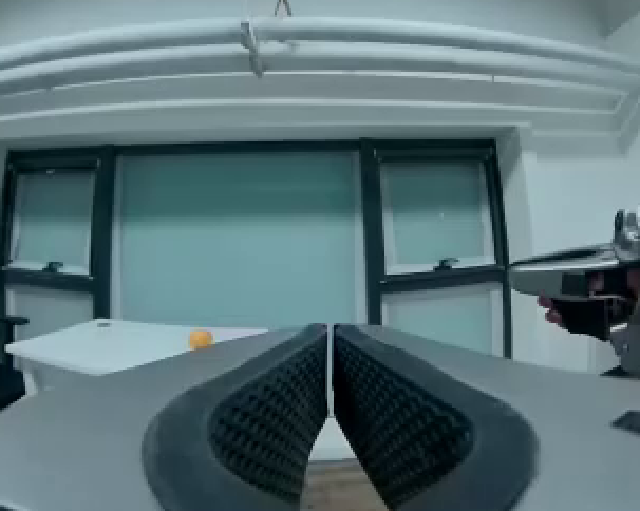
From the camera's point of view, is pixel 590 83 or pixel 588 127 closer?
pixel 590 83

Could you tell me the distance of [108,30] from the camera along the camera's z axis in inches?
39.57

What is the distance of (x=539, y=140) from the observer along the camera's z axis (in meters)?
1.71

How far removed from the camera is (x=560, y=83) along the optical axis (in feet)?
5.01

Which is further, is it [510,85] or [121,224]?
[121,224]

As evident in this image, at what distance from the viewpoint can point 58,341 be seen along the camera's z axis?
44.56 inches

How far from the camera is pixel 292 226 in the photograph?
1.98 metres

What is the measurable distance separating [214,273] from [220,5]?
5.394 ft

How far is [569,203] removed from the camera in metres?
1.75

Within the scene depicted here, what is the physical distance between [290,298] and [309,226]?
0.46 meters

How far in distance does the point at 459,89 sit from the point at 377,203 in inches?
33.90

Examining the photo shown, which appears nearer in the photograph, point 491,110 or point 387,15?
point 387,15

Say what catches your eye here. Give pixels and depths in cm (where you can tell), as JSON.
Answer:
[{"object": "distant desk", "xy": [106, 353], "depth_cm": 109.7}, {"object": "food", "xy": [201, 341]}]

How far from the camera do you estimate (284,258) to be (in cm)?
198.8

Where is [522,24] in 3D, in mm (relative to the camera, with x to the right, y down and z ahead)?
(1419, -1500, 1555)

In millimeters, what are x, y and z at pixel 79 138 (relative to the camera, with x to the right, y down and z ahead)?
(-1515, -644, 1619)

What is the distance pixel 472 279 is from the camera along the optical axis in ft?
6.61

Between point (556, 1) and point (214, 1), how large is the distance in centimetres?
253.9
